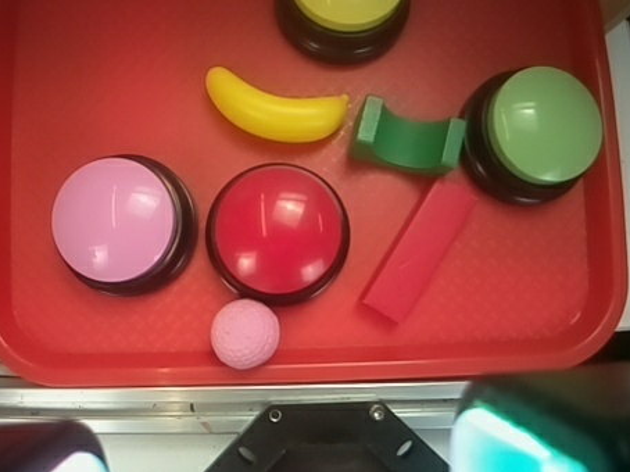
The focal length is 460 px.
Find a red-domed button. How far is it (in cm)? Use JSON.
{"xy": [278, 232], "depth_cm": 25.9}
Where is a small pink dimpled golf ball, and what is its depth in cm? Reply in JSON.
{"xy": [243, 332], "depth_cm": 25.4}
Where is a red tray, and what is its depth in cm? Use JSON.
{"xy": [103, 57], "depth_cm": 28.8}
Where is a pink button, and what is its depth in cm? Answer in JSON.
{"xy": [117, 222], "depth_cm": 25.2}
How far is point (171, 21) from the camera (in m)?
0.290
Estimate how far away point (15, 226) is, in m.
0.282
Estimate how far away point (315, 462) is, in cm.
23.2
